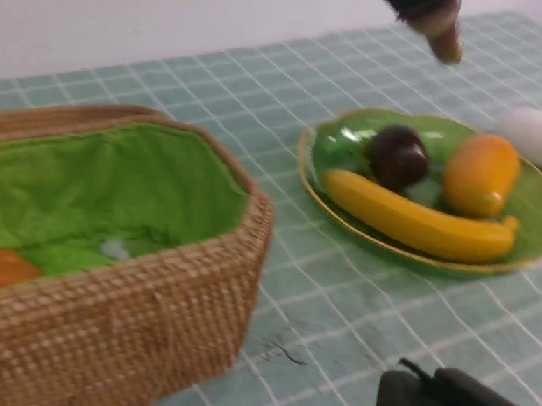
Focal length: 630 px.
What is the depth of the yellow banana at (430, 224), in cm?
52.7
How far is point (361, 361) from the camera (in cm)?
48.0
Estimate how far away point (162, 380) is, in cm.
42.1
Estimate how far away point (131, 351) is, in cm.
38.6
